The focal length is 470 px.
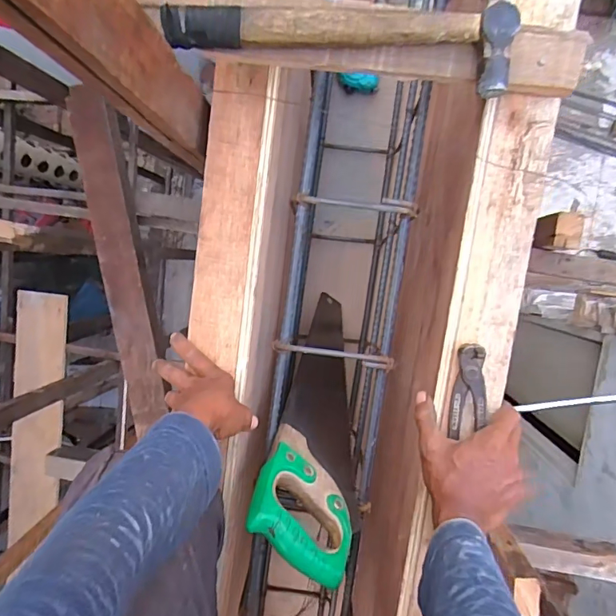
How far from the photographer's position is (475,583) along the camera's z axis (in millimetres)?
365

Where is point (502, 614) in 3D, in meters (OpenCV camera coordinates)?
(0.145, 0.227, 0.343)

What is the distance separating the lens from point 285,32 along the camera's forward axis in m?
0.407

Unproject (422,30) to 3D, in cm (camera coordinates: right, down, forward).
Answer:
(9.8, -23.8, 41.1)

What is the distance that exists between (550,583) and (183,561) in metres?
2.156

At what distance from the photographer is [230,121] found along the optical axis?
491mm

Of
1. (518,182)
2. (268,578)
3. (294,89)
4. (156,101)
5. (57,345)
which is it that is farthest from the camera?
(57,345)

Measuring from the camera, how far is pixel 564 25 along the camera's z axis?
1.502 feet

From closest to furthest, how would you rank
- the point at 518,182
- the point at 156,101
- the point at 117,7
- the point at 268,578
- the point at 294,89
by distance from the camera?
1. the point at 117,7
2. the point at 156,101
3. the point at 518,182
4. the point at 294,89
5. the point at 268,578

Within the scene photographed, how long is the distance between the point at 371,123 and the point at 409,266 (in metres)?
0.267

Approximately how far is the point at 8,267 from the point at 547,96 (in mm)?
2437

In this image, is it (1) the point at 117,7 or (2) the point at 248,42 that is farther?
(2) the point at 248,42

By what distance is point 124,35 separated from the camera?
1.042 feet

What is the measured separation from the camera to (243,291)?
1.651 feet

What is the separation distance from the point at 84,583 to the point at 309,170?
72.2 cm

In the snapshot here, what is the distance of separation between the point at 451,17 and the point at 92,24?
0.969 feet

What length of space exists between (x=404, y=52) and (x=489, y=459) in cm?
38.7

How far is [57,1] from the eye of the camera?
24.4 centimetres

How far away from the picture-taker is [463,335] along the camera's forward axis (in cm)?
48.4

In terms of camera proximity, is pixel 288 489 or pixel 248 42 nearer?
pixel 248 42

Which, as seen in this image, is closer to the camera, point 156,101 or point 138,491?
point 138,491

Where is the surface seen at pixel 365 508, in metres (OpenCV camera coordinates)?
(0.069, 0.242, 0.558)

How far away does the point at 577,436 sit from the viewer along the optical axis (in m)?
2.124
